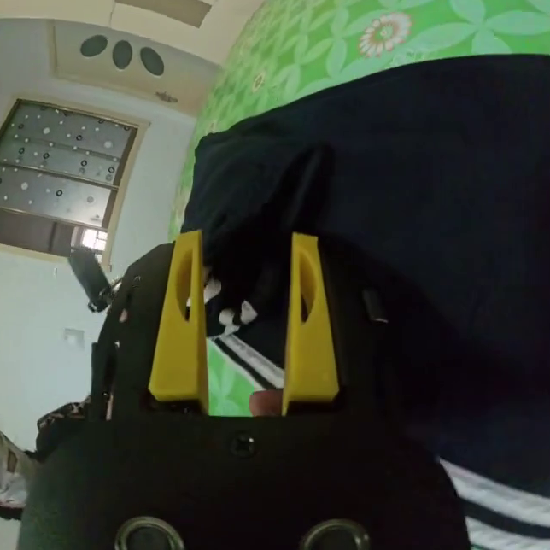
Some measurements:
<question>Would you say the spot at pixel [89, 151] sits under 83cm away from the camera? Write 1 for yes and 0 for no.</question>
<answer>0</answer>
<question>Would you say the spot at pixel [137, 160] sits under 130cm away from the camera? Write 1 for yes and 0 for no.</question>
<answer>0</answer>
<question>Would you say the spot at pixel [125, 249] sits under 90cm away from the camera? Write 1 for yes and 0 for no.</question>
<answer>0</answer>
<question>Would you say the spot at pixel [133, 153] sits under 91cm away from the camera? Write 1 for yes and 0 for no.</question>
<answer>0</answer>
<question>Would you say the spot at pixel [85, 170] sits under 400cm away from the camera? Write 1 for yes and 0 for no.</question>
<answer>1</answer>
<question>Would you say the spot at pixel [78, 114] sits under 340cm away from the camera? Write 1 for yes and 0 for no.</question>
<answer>1</answer>
